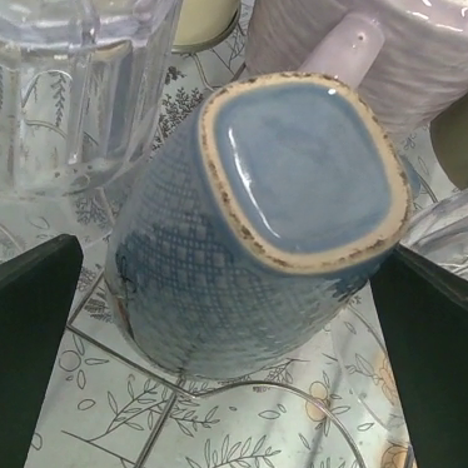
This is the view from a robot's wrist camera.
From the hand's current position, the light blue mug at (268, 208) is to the right.
